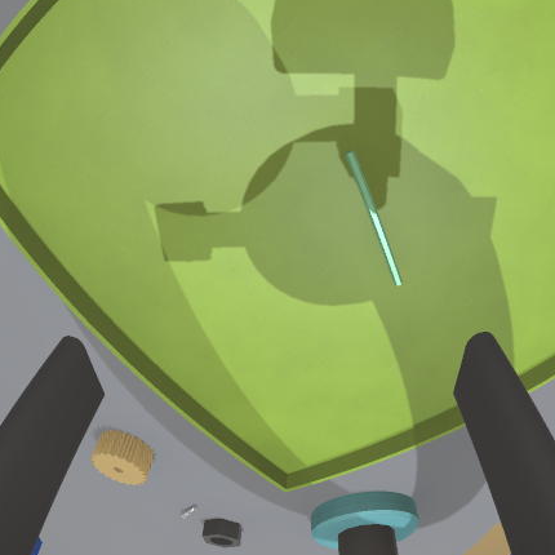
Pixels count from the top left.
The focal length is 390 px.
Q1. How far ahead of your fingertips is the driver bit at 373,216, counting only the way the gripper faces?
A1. roughly 7.4 cm

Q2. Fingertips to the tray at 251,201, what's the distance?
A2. roughly 8.0 cm

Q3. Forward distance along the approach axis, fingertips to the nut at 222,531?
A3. roughly 7.6 cm

